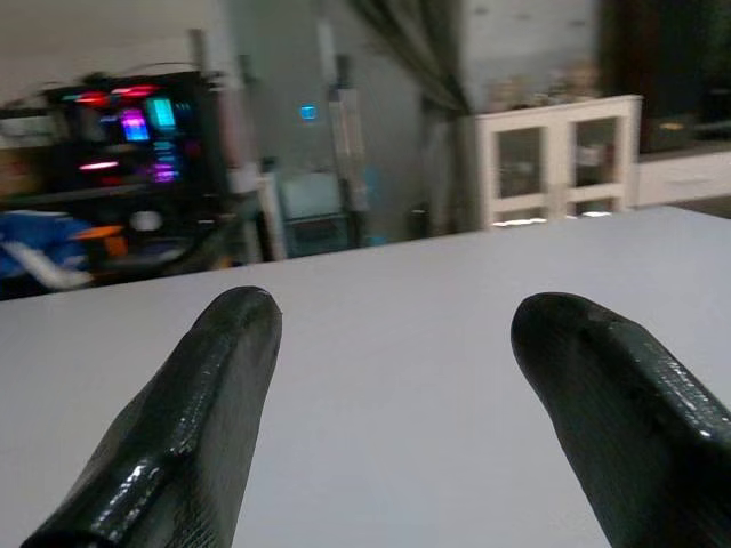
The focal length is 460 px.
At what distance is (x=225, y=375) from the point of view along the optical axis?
0.069 meters

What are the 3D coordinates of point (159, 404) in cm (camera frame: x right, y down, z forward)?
(-2.7, 1.8, 6.1)

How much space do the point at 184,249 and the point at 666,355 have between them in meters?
1.019

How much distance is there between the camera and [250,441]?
8.5 centimetres

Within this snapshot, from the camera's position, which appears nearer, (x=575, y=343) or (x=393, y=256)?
(x=575, y=343)

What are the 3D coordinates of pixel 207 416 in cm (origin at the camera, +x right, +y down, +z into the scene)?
(-2.1, 2.0, 6.3)

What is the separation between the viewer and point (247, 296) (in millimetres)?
92

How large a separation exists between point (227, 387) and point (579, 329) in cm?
5.9

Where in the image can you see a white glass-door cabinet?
(548, 160)

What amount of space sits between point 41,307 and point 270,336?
91.3cm

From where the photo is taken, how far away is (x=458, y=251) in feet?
2.692

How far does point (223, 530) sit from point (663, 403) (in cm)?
6.6

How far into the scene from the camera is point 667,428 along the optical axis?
6.3 cm

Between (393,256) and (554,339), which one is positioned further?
(393,256)

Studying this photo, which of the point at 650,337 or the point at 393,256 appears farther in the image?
the point at 393,256

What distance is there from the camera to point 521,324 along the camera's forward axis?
0.103m

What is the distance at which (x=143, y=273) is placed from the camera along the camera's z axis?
36.41 inches

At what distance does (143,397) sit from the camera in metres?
0.064
